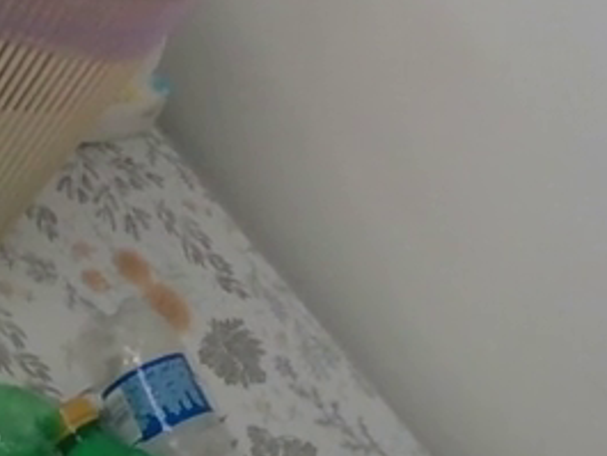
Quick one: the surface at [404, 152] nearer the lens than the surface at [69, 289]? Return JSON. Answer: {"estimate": false}
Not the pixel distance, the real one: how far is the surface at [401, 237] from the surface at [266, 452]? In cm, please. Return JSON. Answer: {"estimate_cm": 21.7}
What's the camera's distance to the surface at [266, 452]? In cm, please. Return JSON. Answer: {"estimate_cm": 62.9}
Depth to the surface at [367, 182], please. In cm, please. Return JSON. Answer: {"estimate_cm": 75.1}
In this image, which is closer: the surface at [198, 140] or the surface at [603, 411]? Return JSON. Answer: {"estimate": "surface at [603, 411]"}
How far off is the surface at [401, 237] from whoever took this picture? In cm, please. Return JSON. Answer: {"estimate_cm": 74.9}
